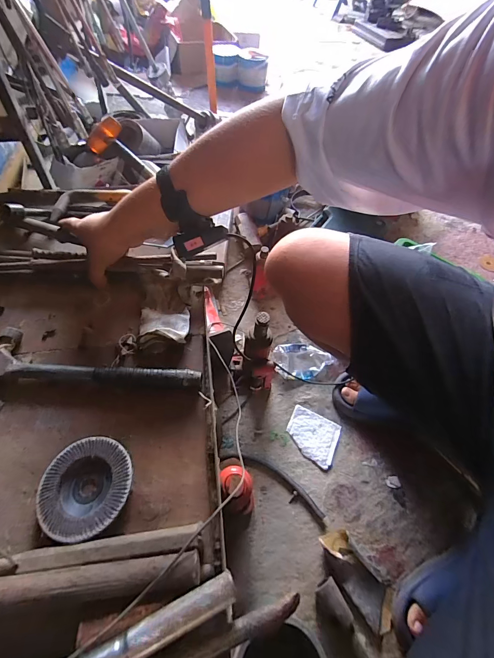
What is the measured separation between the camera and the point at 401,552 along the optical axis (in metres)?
0.675

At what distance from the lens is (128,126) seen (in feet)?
2.944

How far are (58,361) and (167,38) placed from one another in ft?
7.270

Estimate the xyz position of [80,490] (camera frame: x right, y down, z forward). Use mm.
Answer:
(-181, 169, 373)

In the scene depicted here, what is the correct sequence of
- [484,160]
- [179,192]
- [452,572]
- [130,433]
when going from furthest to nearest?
[452,572], [130,433], [179,192], [484,160]

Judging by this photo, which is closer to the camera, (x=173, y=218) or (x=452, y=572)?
(x=173, y=218)

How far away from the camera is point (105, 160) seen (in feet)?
2.872

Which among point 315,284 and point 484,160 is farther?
point 315,284

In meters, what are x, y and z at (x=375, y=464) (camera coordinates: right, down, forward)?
(0.277, 0.279, 0.742)

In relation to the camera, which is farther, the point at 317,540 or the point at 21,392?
the point at 317,540

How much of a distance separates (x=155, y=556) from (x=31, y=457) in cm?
18.9

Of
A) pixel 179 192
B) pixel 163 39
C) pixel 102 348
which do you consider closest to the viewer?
pixel 179 192

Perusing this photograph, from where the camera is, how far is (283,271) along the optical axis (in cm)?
49.7

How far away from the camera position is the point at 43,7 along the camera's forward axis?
0.750 metres

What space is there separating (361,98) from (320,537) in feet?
2.343

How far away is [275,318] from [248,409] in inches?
10.63

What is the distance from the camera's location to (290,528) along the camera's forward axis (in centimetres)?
67.7

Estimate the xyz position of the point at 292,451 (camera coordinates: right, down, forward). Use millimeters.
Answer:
(98, 254, 741)

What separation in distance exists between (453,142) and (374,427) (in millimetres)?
674

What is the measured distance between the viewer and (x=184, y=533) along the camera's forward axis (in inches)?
13.73

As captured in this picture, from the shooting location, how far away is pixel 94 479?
37.9 cm

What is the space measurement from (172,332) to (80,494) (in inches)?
8.12

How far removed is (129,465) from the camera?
385 millimetres
